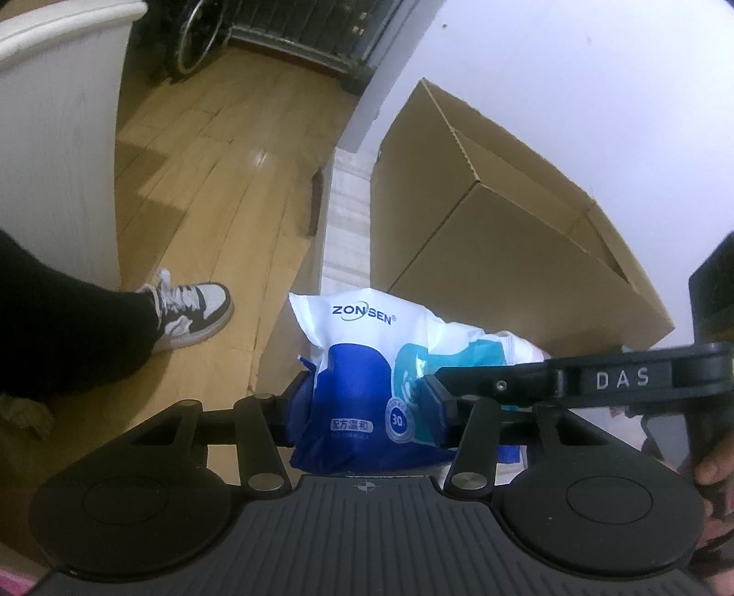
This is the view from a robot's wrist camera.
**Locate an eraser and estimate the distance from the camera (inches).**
There isn't an eraser in this view.

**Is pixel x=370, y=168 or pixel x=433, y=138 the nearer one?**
pixel x=433, y=138

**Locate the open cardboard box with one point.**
x=504, y=256

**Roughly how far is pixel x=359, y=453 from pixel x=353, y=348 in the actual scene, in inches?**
approx. 1.7 inches

